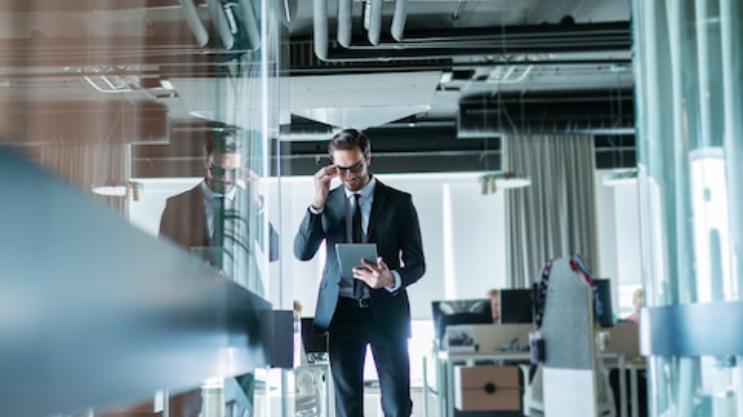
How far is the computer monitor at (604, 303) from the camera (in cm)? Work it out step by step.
Edge pixels: (601, 278), (604, 327)
True size ≈ 21.6 cm
Size in the image = sqrt((604 - 601)^2 + (327 - 278)^2) = 49 px
Focal length ≈ 810 px
Depth = focal length * true size / size in the image = 810 * 21.6 / 49 = 357.1 cm
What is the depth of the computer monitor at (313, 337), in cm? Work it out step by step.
Edge pixels: (313, 317), (313, 353)
True size ≈ 16.2 cm
Size in the image = 353 - 317 = 36 px
Depth = focal length * true size / size in the image = 810 * 16.2 / 36 = 364.5 cm
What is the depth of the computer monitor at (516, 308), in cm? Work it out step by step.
Edge pixels: (516, 288), (516, 323)
True size ≈ 25.1 cm
Size in the image = 323 - 288 = 35 px
Depth = focal length * true size / size in the image = 810 * 25.1 / 35 = 580.9 cm
